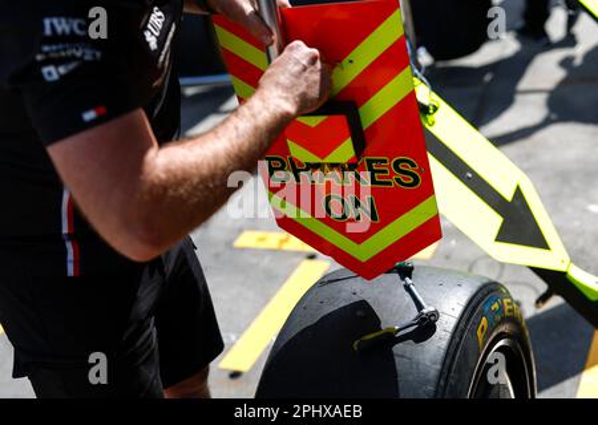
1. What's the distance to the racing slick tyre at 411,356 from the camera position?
5.5 ft
